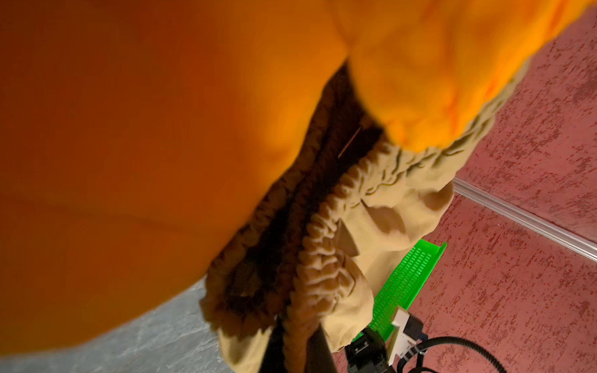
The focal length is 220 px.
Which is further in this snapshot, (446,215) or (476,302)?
(446,215)

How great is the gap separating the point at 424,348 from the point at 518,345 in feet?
1.70

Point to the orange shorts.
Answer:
[135,163]

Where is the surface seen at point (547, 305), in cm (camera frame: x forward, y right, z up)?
(64.7, 71.7, -32.1)

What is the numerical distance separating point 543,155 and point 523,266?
40.5 centimetres

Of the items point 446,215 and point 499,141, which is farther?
point 446,215

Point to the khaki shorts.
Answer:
[342,266]

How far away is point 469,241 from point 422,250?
303 millimetres

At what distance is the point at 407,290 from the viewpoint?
55.8 cm

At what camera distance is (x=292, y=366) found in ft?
0.21

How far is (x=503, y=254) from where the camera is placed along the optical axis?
72.1 centimetres

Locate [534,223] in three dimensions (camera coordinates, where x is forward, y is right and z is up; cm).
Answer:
(69.4, 72.8, -10.8)

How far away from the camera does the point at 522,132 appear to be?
0.46 metres

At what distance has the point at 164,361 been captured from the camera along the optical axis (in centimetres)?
12.0

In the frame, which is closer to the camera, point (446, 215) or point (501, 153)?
point (501, 153)

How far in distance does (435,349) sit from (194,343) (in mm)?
876

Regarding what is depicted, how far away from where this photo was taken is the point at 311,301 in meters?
0.07

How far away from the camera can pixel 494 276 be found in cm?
71.3

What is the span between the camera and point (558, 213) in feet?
2.01
